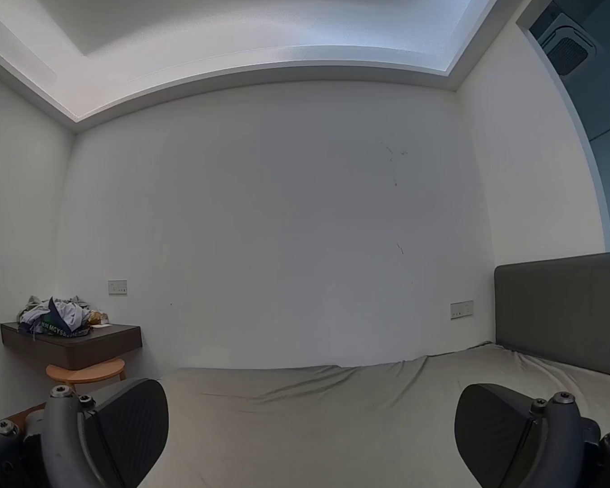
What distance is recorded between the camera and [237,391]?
40.69 inches

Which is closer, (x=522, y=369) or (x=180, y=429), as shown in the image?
(x=180, y=429)

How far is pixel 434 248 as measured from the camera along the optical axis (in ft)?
4.621

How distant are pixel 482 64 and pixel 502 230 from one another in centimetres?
115.4

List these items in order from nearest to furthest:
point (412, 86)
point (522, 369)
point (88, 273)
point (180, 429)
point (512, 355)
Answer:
point (180, 429), point (522, 369), point (512, 355), point (88, 273), point (412, 86)

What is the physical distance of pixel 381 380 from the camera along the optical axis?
1062mm

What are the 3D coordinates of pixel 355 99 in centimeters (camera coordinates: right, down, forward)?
(33.5, -99.8, 156.8)

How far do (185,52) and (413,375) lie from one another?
8.717 ft

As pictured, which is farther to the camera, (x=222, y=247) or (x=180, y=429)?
(x=222, y=247)

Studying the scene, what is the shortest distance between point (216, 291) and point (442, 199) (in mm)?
1480

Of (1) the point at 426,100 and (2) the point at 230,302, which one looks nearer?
(2) the point at 230,302

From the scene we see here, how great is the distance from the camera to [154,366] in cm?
133.2

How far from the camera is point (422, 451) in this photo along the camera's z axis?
0.505m

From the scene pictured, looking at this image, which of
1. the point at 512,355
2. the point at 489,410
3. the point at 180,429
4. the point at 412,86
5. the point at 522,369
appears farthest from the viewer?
the point at 412,86

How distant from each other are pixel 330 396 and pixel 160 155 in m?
1.772

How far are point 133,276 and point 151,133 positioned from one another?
3.389ft

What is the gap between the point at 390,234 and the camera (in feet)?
4.679

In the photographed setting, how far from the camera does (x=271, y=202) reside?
4.806 feet

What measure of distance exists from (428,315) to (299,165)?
1179 mm

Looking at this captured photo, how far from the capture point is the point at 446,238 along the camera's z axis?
1416mm

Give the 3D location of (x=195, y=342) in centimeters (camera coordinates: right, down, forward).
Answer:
(-65.4, 57.6, 135.2)

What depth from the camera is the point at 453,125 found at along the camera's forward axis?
5.024ft

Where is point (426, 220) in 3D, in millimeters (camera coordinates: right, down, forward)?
(731, -150, 1435)
